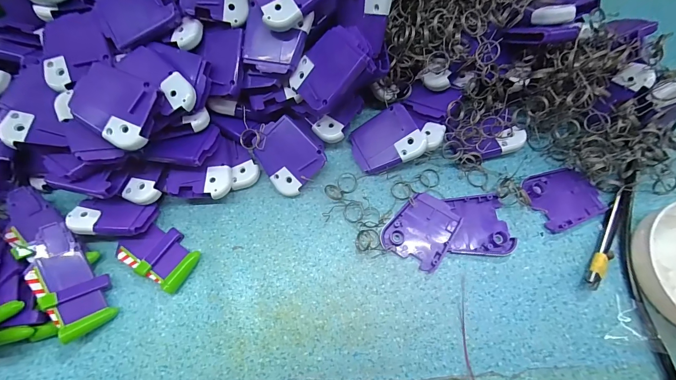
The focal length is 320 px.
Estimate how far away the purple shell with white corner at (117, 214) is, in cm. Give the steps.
Opposite edges: (66, 214), (155, 219)
Actual size ≈ 7.4 cm
Size in pixels = √((155 − 66)² + (219 − 214)²) = 89 px
Depth = focal length × actual size ÷ size in pixels = 320 × 7.4 ÷ 89 = 26.6 cm
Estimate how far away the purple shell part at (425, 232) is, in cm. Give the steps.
Opposite edges: (438, 198), (403, 257)
Actual size ≈ 5.9 cm
Size in pixels = √((438 − 403)² + (257 − 198)²) = 69 px
Depth = focal length × actual size ÷ size in pixels = 320 × 5.9 ÷ 69 = 27.4 cm
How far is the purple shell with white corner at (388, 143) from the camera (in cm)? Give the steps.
Opposite edges: (356, 163), (416, 124)
Actual size ≈ 6.6 cm
Size in pixels = √((416 − 356)² + (163 − 124)²) = 72 px
Depth = focal length × actual size ÷ size in pixels = 320 × 6.6 ÷ 72 = 29.3 cm
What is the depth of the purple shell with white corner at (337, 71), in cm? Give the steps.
Opposite edges: (300, 96), (364, 38)
Actual size ≈ 7.0 cm
Size in pixels = √((364 − 300)² + (96 − 38)²) = 86 px
Depth = focal length × actual size ÷ size in pixels = 320 × 7.0 ÷ 86 = 26.0 cm
